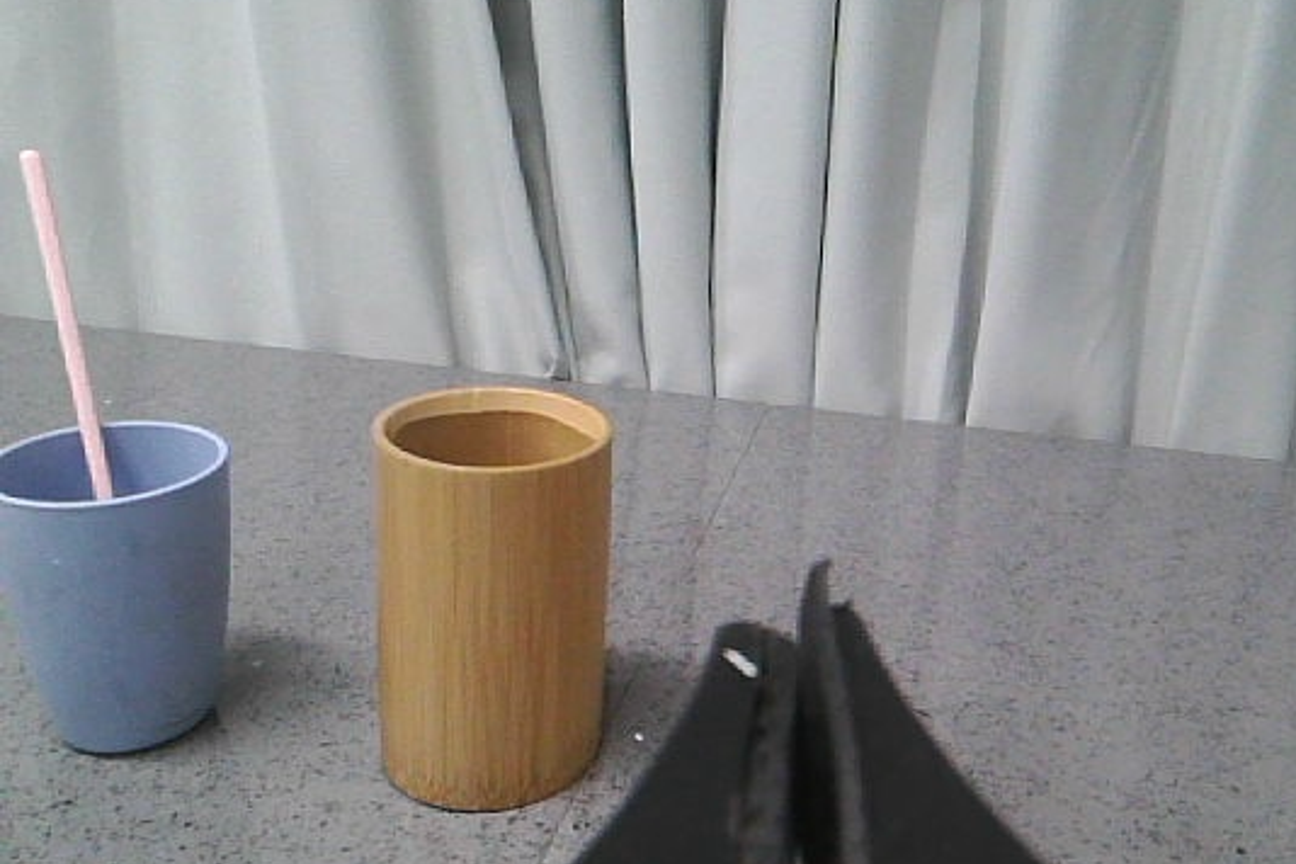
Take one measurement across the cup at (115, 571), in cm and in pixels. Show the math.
Actual span ≈ 12.0 cm
Edge pixels: (115, 423), (115, 751)
Span in pixels = 751 − 423 = 328 px
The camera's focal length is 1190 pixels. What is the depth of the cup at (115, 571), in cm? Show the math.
Distance = focal length × actual span / span in pixels = 1190 × 12.0 / 328 = 43.5 cm
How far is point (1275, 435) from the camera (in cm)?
80.2
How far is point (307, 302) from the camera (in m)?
0.886
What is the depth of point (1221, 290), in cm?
77.5
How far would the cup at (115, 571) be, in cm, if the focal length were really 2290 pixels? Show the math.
Distance = focal length × actual span / span in pixels = 2290 × 12.0 / 328 = 83.8 cm
